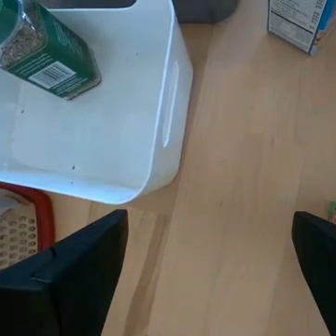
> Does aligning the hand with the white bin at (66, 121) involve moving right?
No
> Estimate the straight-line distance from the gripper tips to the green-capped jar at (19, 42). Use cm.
17.9 cm, roughly.
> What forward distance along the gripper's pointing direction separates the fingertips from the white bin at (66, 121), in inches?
About 7.5 in along the axis.
